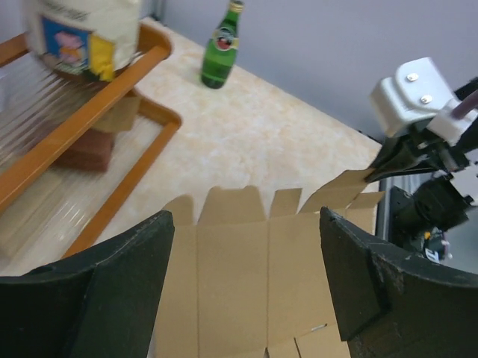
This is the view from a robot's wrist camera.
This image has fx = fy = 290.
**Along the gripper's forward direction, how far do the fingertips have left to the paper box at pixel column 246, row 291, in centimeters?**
4.9cm

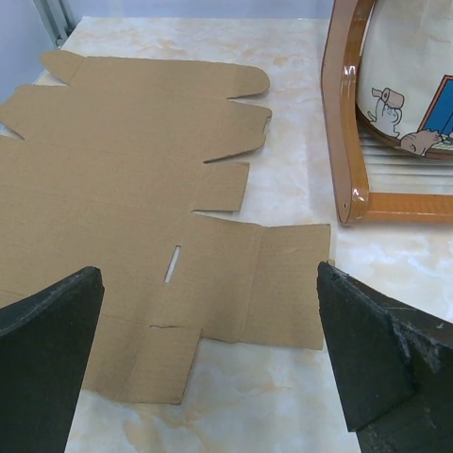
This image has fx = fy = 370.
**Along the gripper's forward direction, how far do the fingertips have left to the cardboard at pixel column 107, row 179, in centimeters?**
14.6cm

